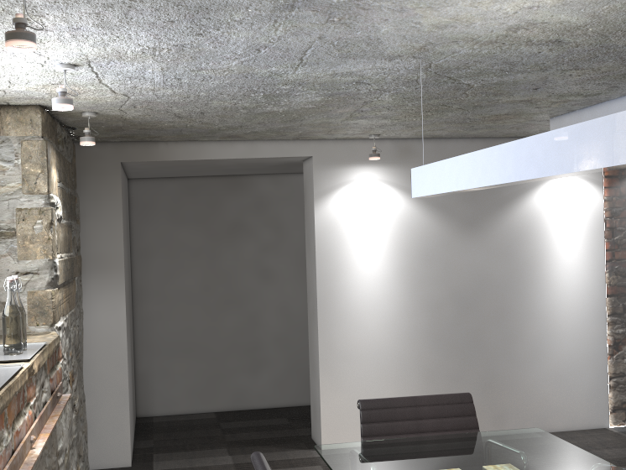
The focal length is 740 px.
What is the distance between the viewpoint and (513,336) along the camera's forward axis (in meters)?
5.43

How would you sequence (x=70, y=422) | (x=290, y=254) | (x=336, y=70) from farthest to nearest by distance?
(x=290, y=254), (x=70, y=422), (x=336, y=70)

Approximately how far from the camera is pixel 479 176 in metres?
2.28

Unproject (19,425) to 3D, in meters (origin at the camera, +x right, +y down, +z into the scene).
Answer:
(-0.98, 0.64, 2.44)

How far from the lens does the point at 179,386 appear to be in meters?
6.27

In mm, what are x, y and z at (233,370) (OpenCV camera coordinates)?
(-683, 1167, 6366)

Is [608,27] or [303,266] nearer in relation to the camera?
[608,27]

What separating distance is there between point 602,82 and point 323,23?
1.74 metres

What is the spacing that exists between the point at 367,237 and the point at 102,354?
1952 mm

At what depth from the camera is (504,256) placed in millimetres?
5420

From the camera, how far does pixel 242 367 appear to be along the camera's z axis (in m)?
6.38

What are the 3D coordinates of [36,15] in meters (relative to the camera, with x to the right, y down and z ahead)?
(-0.79, -0.63, 2.10)

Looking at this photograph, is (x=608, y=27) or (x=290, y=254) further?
(x=290, y=254)

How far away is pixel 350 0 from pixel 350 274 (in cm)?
322

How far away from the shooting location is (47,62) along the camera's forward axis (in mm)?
2651

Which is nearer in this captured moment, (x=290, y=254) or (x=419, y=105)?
(x=419, y=105)

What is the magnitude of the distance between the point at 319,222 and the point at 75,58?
273 cm

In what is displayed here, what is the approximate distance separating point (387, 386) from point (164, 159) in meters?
2.19

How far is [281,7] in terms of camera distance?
2.13 metres

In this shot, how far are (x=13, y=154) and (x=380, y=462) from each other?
2.18 m

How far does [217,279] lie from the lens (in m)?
6.34

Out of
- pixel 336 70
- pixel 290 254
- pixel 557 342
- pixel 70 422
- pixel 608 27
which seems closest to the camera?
pixel 608 27

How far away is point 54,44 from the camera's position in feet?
7.94
